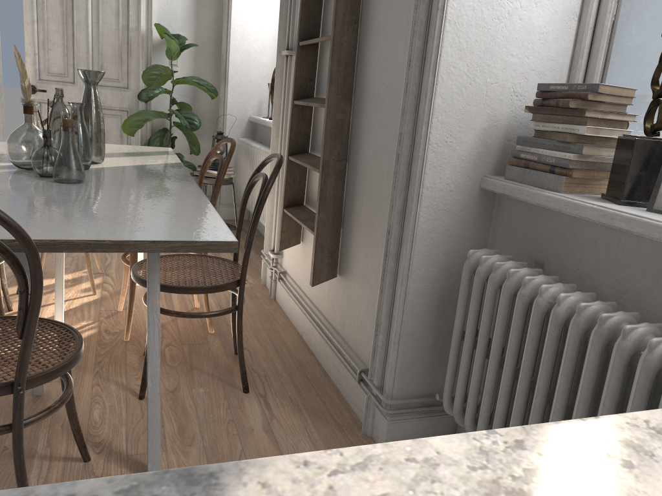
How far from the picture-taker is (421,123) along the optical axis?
1.72 m

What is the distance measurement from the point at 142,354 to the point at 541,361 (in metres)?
1.73

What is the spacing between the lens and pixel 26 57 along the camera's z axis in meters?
5.09

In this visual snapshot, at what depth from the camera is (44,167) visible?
1.98m

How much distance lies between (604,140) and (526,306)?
49 centimetres

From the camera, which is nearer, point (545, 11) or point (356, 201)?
point (545, 11)

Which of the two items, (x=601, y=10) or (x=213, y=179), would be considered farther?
(x=213, y=179)

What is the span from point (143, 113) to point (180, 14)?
0.96 metres

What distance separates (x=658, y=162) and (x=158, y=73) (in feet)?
14.5

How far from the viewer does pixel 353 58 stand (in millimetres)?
2193

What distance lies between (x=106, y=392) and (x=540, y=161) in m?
1.72

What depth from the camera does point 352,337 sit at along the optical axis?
2.26 metres

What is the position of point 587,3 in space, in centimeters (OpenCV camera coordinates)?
(77, -75, 172)

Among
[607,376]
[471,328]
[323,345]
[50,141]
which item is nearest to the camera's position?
[607,376]

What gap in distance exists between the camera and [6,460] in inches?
67.7

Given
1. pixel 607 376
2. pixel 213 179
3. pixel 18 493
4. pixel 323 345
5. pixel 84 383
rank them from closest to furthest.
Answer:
1. pixel 18 493
2. pixel 607 376
3. pixel 84 383
4. pixel 323 345
5. pixel 213 179

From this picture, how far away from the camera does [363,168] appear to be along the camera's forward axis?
2.16m

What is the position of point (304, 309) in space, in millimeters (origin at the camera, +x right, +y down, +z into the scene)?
(-128, 272, 2744)

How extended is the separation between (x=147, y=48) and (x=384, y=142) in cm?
378

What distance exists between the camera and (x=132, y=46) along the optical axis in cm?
500

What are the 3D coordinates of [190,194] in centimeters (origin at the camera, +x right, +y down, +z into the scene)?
(-48, -20, 195)

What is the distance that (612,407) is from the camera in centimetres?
118

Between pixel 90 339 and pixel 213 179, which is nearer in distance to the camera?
pixel 90 339
